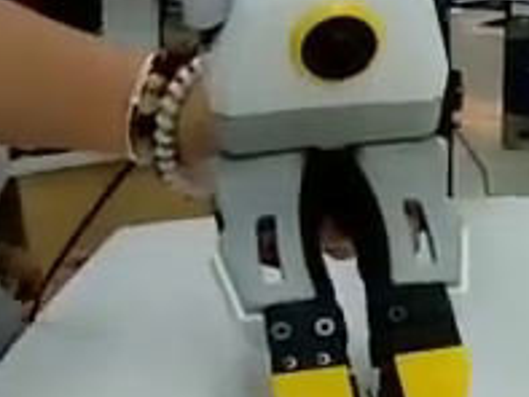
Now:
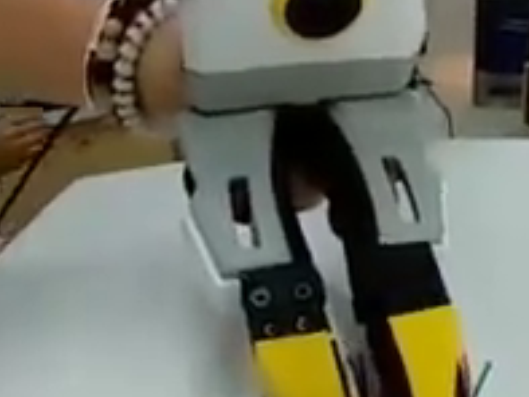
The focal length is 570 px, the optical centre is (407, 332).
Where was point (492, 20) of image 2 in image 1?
[520, 62]
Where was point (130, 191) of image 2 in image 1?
[170, 241]
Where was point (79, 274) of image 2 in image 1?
[130, 326]
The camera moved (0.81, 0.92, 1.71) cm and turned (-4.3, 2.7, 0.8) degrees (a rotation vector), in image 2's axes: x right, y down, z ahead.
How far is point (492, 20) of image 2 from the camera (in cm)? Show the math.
Same point in image 1: (520, 62)
Lens distortion: too large to triangulate
Depth ~ 524.7 cm
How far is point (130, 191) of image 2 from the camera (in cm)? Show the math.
Same point in image 1: (170, 241)
Lens distortion: too large to triangulate
Depth ~ 46.8 cm
